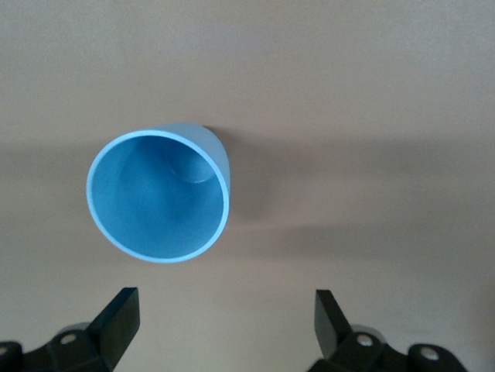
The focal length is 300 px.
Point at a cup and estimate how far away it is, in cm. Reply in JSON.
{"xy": [158, 182], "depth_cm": 24.4}
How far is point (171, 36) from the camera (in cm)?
23.0
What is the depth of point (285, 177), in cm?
26.8
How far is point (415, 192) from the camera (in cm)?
27.2
